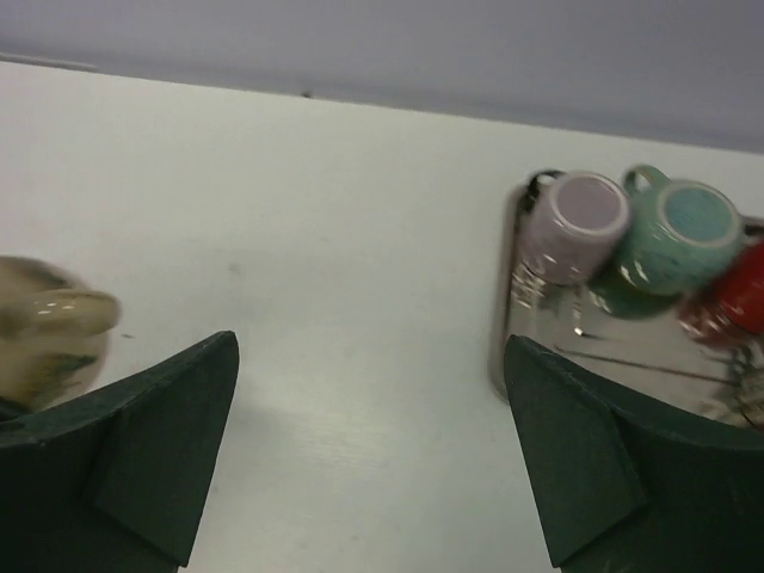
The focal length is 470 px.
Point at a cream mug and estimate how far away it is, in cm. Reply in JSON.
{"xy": [56, 321], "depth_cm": 23.8}
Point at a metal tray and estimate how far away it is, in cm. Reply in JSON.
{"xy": [646, 355], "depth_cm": 46.2}
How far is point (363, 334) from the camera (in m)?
0.478
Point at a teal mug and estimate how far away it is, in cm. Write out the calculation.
Location: (683, 239)
Edge pixels: (673, 294), (687, 180)
Apparent size = √((687 − 673)² + (294 − 180)²) = 115 px
Real size ≈ 11.0 cm
Distance from the camera = focal length × real size / apparent size = 470 × 11.0 / 115 = 45.0 cm
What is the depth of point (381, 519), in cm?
40.6
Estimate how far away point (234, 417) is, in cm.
44.5
